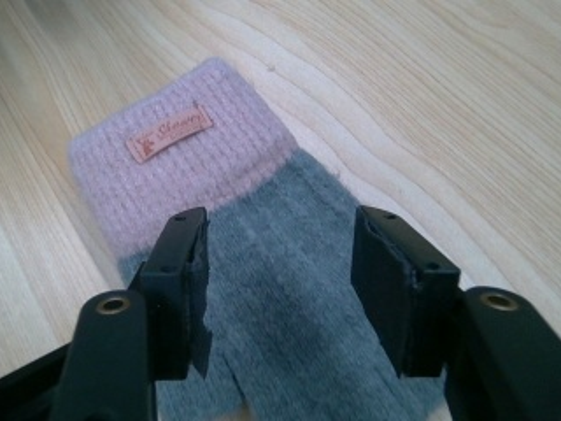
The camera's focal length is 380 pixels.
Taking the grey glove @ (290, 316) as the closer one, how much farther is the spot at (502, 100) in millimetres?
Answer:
In this image, the spot at (502, 100) is behind the grey glove @ (290, 316) by roughly 70 mm.
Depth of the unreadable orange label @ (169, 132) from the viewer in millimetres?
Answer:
The unreadable orange label @ (169, 132) is at a depth of 138 mm.
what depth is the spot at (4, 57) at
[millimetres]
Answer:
The depth of the spot at (4, 57) is 197 mm.
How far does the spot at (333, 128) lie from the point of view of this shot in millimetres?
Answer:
The camera depth at the spot at (333, 128) is 189 mm.
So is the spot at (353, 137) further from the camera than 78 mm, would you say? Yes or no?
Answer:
yes
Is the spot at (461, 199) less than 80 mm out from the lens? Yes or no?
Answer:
no
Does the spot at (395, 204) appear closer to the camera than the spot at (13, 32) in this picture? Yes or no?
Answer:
yes
